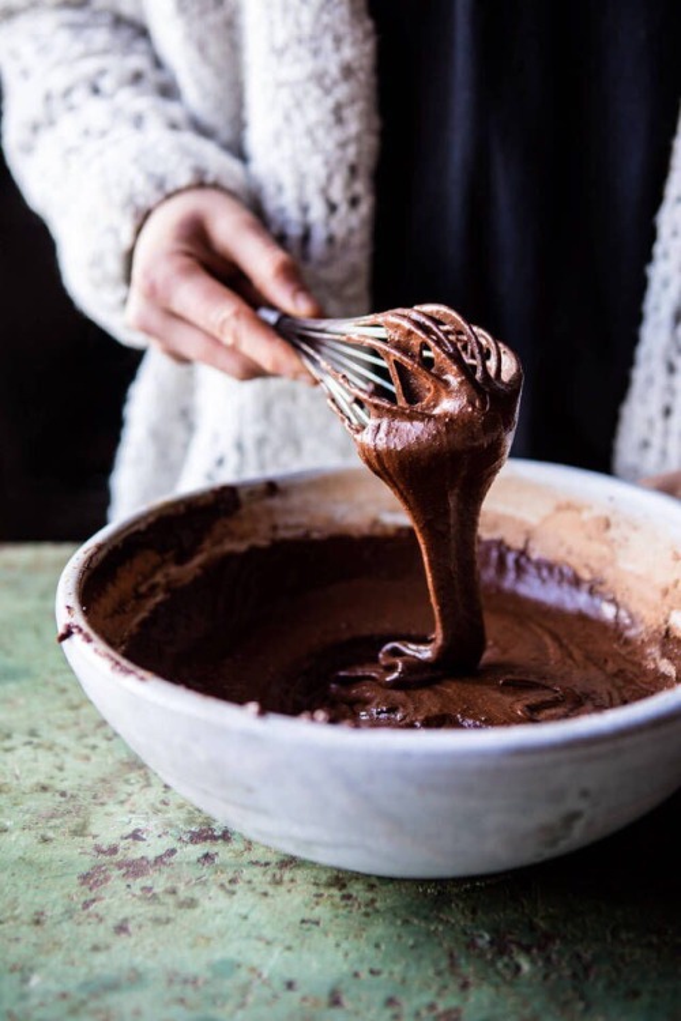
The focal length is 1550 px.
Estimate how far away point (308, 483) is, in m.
0.938
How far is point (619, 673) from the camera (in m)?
0.844
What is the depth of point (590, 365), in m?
1.067
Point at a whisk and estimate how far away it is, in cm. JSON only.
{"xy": [398, 357], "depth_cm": 80.3}
